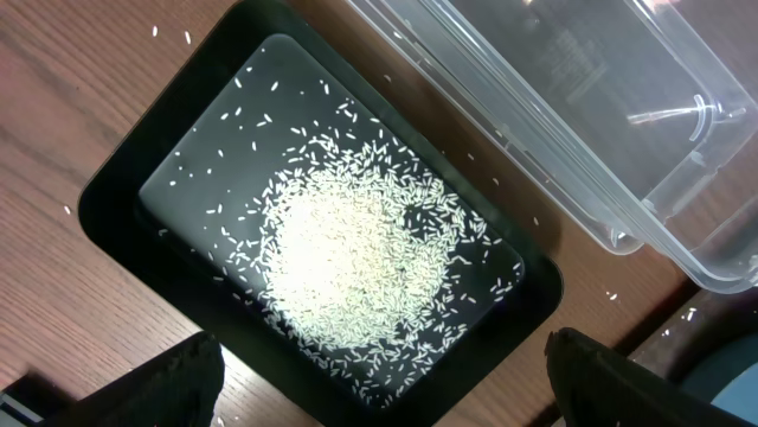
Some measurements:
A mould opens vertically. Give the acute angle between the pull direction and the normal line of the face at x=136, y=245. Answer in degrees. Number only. 76
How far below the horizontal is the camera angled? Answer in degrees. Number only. 79
